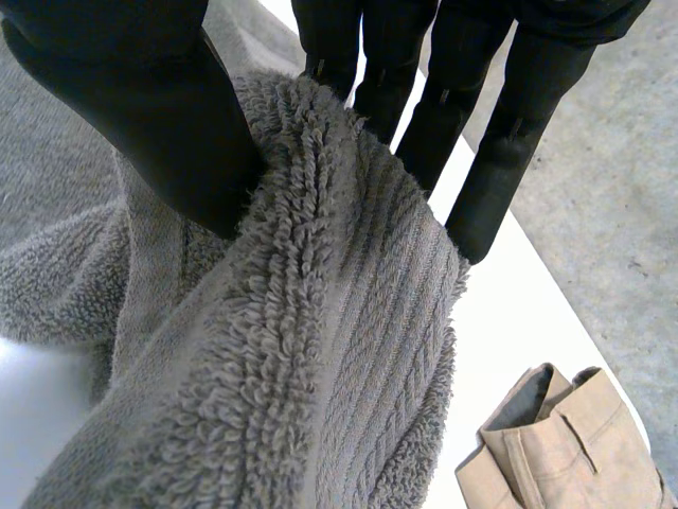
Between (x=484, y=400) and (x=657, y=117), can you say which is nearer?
(x=484, y=400)

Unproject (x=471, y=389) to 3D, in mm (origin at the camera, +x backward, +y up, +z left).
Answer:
(-388, -129, -127)

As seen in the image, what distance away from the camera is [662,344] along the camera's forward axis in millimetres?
588

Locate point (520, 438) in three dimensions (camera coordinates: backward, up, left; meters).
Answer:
(-0.312, -0.141, -0.140)

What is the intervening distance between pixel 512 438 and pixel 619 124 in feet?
1.55

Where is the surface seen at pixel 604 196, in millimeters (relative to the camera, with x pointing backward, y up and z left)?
(-592, 78, -385)

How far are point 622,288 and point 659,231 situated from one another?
9.5cm

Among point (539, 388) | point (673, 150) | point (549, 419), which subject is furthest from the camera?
point (673, 150)

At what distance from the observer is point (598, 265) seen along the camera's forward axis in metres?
0.62

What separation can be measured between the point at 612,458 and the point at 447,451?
0.14m

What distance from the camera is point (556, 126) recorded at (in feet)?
2.00

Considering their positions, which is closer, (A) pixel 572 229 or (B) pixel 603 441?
(B) pixel 603 441

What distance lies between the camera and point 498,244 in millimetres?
578

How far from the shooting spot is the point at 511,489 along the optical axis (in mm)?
311

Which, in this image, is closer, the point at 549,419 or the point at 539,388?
the point at 549,419

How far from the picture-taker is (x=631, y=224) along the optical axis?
0.58 meters

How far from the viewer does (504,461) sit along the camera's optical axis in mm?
318

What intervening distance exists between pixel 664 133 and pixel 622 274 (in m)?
0.20

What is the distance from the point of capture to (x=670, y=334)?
580mm

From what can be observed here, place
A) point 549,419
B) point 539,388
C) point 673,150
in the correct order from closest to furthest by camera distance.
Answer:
1. point 549,419
2. point 539,388
3. point 673,150

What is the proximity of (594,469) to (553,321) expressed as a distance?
0.28 metres

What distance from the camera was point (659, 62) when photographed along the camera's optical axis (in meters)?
0.52

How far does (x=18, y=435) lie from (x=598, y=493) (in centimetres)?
37.7
